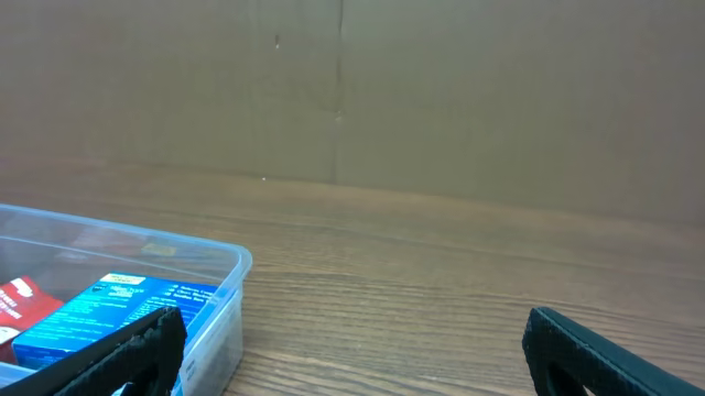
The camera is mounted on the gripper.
Is the blue box located at 100,314 more than 6.8in from where the picture was taken? True or false?
Answer:
true
Is the surface at 607,270 more than 10in from where the picture was taken? True or false?
Answer:
true
Is the surface at 393,257 more than 10in from where the picture was taken? True or false?
Answer:
true
Is the surface at 202,101 more than 10in from where the picture was taken? True or false?
Answer:
true
Is the surface at 524,68 more than 30in from where the picture was taken? True or false?
Answer:
false
Is the surface at 33,120 more than 50in from where the picture was taken? True or false?
Answer:
false
Which of the two, the surface at 622,162 or the surface at 323,296, is further from the camera?
Answer:
Of the two, the surface at 622,162 and the surface at 323,296, the farther is the surface at 622,162.
